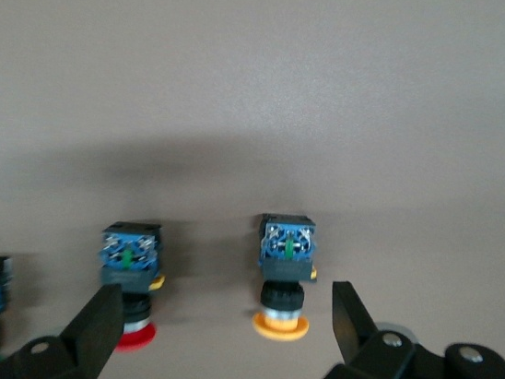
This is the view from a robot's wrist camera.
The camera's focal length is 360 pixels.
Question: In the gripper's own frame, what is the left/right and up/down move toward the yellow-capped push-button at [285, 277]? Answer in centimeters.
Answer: It's 3.3 cm to the right and 2.3 cm down.

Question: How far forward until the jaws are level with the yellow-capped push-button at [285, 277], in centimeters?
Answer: 6.1 cm or so.

